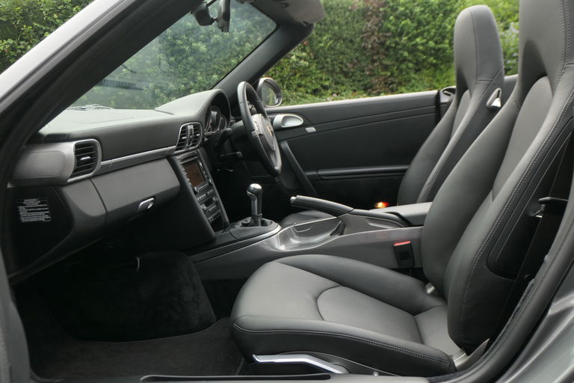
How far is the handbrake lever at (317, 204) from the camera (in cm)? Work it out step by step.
Endpoints: (290, 198), (351, 211)
True size ≈ 19.3 cm
Size in pixels = √((351 − 290)² + (211 − 198)²) = 62 px
Focal length ≈ 480 px
Depth = focal length × true size / size in pixels = 480 × 19.3 / 62 = 149.4 cm
